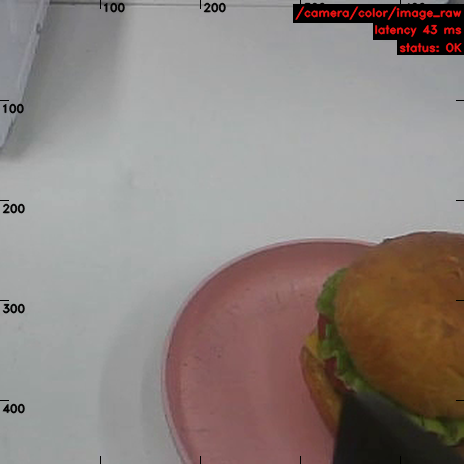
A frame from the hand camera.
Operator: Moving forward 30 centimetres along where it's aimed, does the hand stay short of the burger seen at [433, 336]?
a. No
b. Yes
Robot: a. No
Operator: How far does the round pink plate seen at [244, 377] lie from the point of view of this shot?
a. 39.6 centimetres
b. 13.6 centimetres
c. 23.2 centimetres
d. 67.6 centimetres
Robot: a. 39.6 centimetres
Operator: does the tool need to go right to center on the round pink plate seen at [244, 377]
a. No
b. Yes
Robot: b. Yes
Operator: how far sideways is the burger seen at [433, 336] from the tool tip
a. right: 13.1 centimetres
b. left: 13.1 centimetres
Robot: a. right: 13.1 centimetres
